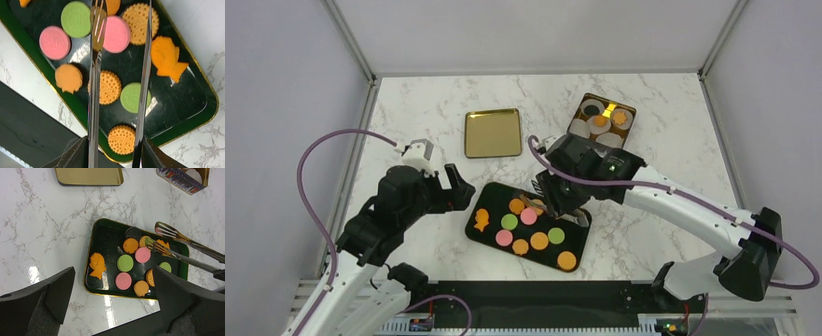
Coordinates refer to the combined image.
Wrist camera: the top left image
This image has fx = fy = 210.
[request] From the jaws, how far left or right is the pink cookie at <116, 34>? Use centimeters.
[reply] 0.3 to the right
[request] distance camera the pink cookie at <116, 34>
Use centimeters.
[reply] 25.7
